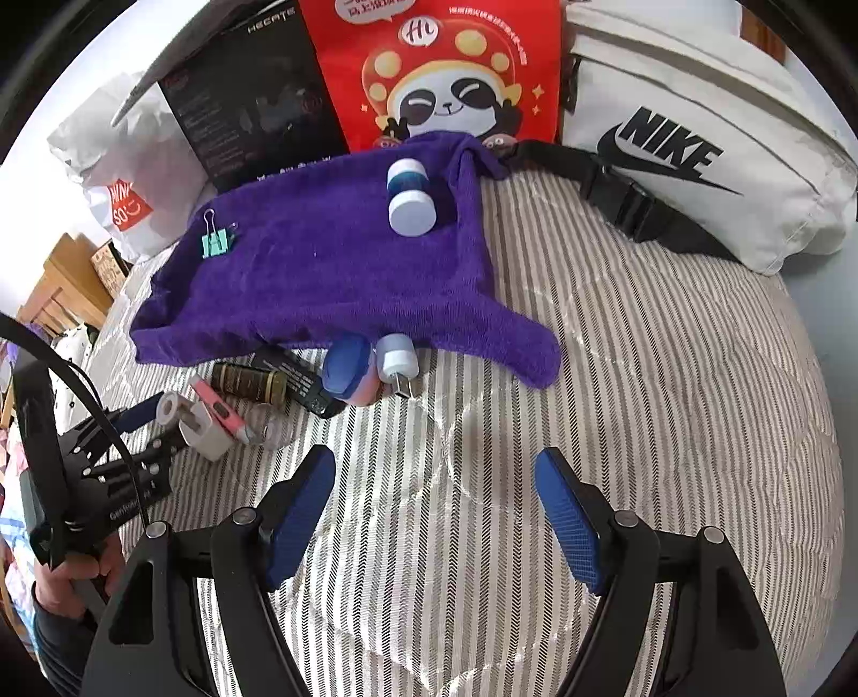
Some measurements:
Looking at this photo, what's the depth of the blue cap located at (347, 361)? Answer: approx. 168 millimeters
what depth is the black strap located at (644, 219) at Answer: approx. 203 millimeters
Distance between the blue cap located at (347, 361) and the purple towel located at (317, 265) please Answer: approx. 126 millimeters
What's the span of the blue cap located at (347, 361) along its longest direction? Answer: approx. 35 millimeters
